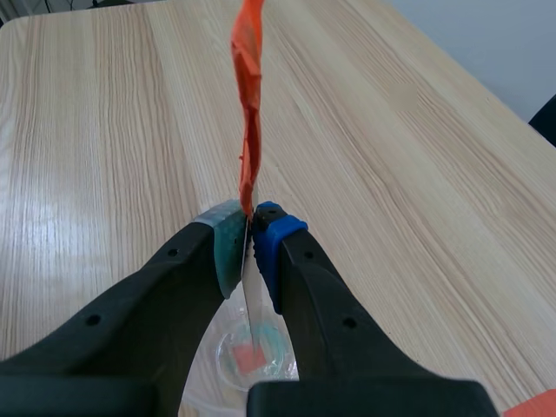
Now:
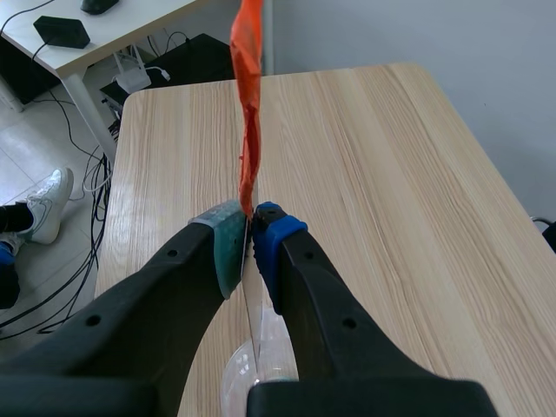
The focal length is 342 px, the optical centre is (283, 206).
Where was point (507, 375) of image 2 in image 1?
[531, 268]
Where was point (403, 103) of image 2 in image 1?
[350, 14]
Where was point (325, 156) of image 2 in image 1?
[270, 67]
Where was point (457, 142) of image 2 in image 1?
[416, 44]
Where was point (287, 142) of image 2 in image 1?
[221, 57]
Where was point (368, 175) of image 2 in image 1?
[325, 82]
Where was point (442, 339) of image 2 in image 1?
[448, 241]
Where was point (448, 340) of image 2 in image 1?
[456, 241]
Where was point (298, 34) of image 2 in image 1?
out of view
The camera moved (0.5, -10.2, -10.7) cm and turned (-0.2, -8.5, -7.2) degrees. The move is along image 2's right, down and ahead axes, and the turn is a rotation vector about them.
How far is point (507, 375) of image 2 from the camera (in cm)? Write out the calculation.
In image 1: (531, 268)
Lens distortion: small
With the camera's turn undone = (531, 268) rotated by (0.2, 8.5, 7.2) degrees = (606, 313)
Disparity in x = 606 - 507 = 99 px
Pixels from centre = 606 - 283 = 323 px
Depth = (focal length * move right - pixels from centre * move ahead) / disparity = (342 * 0.5 - 323 * (-10.7)) / 99 = (171 - (-3456.1)) / 99 = 3627.1 / 99 = 36.6 cm
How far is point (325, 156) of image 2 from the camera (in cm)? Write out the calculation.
In image 1: (270, 67)
Lens distortion: small
With the camera's turn undone = (270, 67) rotated by (0.2, 8.5, 7.2) degrees = (339, 67)
Disparity in y = 67 - 156 = -89 px
Pixels from centre = 67 - 206 = -139 px
Depth = (focal length * move down - pixels from centre * move ahead) / disparity = (342 * (-10.2) - (-139) * (-10.7)) / (-89) = (-3488.4 - 1487.3) / (-89) = -4975.7 / (-89) = 55.9 cm
